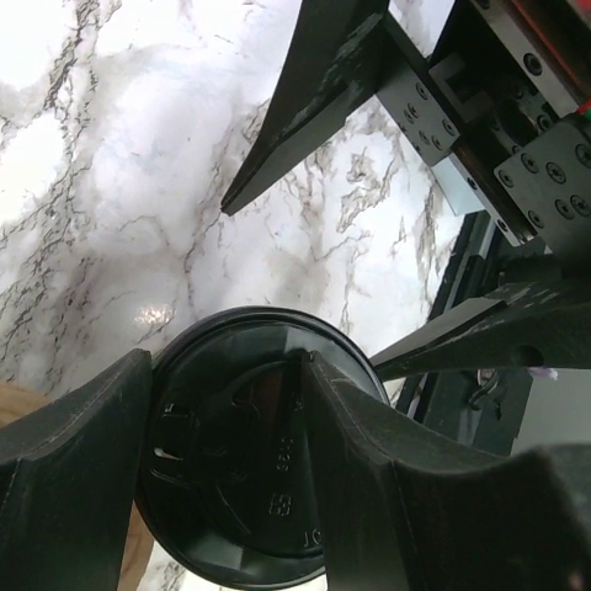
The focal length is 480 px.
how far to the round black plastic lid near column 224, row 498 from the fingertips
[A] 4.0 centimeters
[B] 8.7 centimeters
[A] 4.0 centimeters
